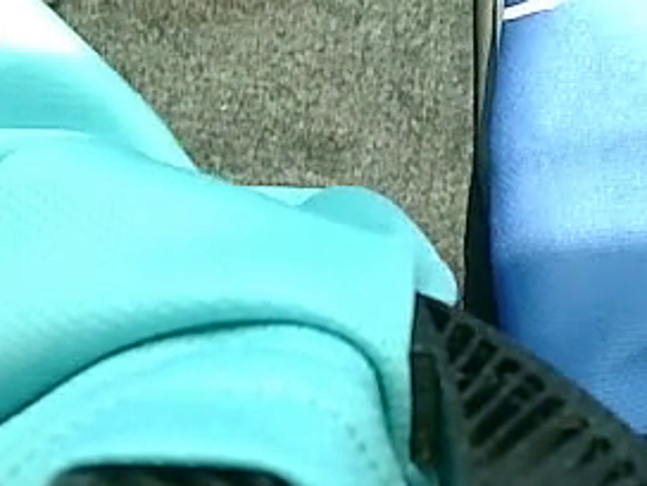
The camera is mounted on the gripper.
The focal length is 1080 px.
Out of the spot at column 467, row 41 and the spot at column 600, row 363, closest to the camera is the spot at column 600, row 363.
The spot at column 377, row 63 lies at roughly 0.275 metres from the camera.
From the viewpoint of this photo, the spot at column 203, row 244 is 0.130 metres away.
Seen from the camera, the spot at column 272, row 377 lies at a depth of 0.114 metres.
